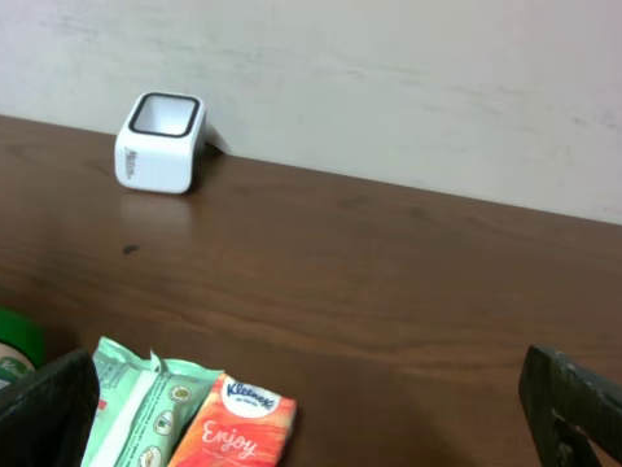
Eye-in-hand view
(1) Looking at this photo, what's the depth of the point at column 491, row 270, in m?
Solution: Approx. 0.451m
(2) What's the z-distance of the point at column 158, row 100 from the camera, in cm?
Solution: Approx. 51.1cm
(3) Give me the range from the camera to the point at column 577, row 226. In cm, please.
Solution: Approx. 57.8cm
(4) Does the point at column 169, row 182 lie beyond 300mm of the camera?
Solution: Yep
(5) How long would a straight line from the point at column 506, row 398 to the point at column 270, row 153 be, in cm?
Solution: Approx. 42.7cm
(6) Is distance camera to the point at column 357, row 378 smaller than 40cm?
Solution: Yep
